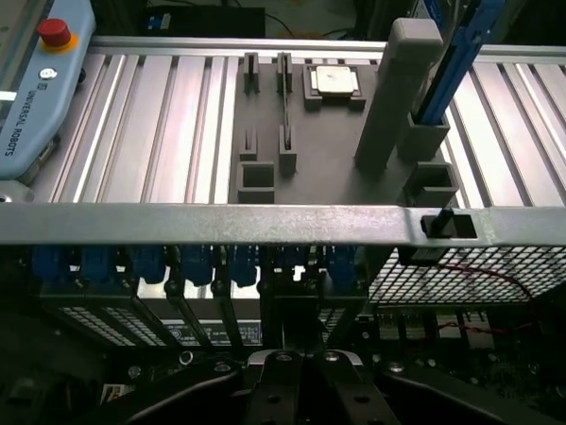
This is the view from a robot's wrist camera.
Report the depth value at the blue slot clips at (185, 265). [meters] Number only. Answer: 0.154
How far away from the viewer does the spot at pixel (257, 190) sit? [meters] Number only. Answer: 0.294
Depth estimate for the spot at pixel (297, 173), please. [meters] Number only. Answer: 0.354
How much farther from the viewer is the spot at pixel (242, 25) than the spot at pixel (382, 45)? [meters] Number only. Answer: 0.772
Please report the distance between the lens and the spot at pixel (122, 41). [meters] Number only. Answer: 0.456
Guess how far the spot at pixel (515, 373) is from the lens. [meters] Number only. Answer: 0.250
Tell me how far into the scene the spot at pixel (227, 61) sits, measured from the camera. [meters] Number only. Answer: 0.445
